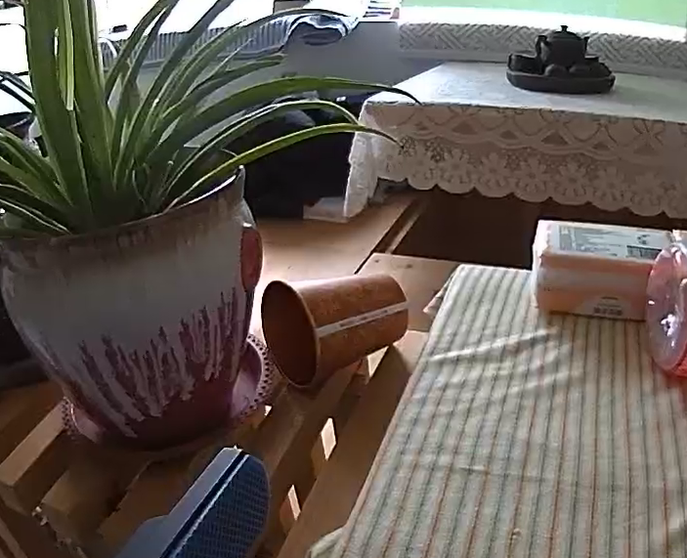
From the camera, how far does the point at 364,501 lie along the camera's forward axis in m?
0.284

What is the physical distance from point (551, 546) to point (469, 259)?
131.0 centimetres

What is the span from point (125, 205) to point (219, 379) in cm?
11.2

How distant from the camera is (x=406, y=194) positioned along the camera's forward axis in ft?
5.144

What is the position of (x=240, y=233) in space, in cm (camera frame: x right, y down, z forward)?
(-5.8, -2.5, 33.1)

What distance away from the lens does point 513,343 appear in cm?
39.7

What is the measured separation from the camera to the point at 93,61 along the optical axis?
26.4 centimetres

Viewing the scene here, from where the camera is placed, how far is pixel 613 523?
24.9cm

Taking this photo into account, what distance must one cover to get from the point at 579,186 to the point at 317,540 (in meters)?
0.945

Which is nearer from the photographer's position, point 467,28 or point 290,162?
point 290,162

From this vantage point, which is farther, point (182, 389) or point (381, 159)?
point (381, 159)

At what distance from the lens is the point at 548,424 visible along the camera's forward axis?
31.8 centimetres

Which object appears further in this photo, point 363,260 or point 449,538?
point 363,260

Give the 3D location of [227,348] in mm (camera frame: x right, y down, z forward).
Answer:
(-68, 39, 343)

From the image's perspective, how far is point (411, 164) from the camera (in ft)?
3.850

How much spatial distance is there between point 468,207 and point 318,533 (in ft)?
4.230

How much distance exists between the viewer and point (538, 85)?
117.9 centimetres

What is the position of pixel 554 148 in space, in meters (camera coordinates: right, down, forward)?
(0.380, -0.243, 1.037)

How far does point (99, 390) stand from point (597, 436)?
0.277 m

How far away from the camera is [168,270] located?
289 millimetres

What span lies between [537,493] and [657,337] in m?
0.146

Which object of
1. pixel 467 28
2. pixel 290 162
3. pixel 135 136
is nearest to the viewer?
pixel 135 136

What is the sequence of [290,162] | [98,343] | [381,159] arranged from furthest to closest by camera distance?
[290,162]
[381,159]
[98,343]
